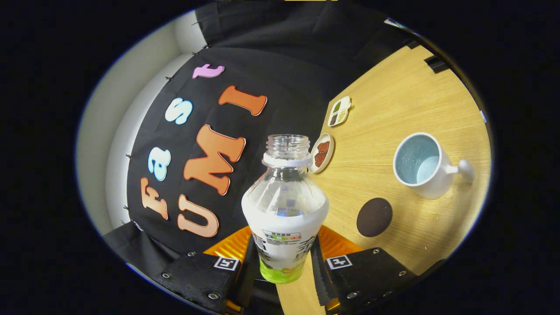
sensor-to-point (168, 167) distance: 68 cm
farther from lens, point (281, 131) or point (281, 152): Point (281, 131)
camera depth of point (383, 138): 34 cm
depth of point (346, 124): 57 cm
